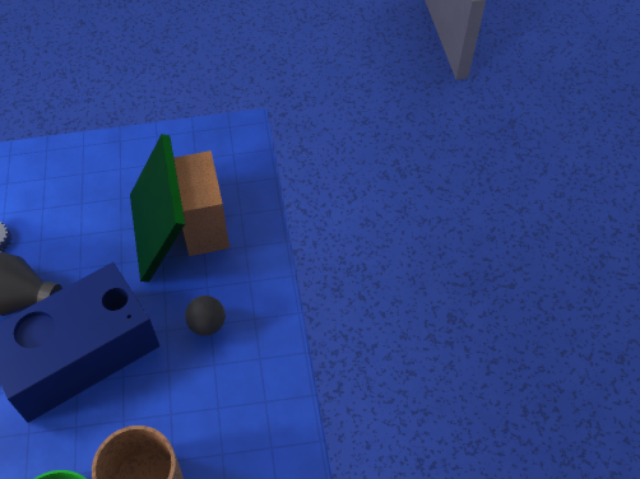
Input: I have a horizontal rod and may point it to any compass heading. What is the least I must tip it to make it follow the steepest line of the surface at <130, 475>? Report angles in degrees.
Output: 0°
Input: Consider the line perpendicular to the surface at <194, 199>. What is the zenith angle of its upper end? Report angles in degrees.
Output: 0°
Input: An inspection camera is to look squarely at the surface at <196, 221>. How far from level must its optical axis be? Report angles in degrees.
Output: 0°
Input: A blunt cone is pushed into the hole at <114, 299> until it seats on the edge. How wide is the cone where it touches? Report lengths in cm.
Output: 3 centimetres
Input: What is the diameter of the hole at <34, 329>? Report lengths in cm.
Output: 4 centimetres
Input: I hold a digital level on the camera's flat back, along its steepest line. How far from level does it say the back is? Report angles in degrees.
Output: 35°
